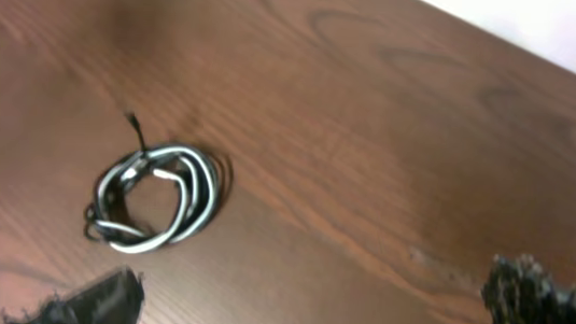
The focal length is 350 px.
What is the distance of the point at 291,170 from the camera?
39.8cm

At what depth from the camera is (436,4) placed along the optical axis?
46.6 cm

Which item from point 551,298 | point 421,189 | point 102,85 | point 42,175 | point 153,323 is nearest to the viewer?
point 551,298

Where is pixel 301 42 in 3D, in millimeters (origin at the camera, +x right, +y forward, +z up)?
(19, 458, 156)

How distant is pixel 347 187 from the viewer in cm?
38.8

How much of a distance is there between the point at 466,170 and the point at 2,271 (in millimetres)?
516

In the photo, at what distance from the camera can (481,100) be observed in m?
0.42

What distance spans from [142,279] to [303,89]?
28.0cm

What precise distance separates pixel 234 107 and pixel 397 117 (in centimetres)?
19.8

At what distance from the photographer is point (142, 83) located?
0.45m

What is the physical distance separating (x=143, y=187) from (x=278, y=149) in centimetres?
15.8

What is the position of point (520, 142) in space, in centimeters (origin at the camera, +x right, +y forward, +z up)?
(27.3, 39.5, 2.3)

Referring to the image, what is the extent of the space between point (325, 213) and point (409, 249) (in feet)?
0.32

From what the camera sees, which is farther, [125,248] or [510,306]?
[125,248]

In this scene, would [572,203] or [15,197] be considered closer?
[572,203]

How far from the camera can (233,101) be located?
433 mm

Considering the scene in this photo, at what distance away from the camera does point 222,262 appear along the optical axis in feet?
1.21

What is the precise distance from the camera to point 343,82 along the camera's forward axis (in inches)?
17.12

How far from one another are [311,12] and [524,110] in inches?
11.71

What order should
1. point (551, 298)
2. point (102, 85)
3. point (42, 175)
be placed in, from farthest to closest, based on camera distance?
point (102, 85) → point (42, 175) → point (551, 298)

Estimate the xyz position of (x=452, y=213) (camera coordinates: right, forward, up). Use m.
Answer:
(0.180, 0.371, -0.056)

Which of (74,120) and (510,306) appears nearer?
(510,306)

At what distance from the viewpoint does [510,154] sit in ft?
1.28
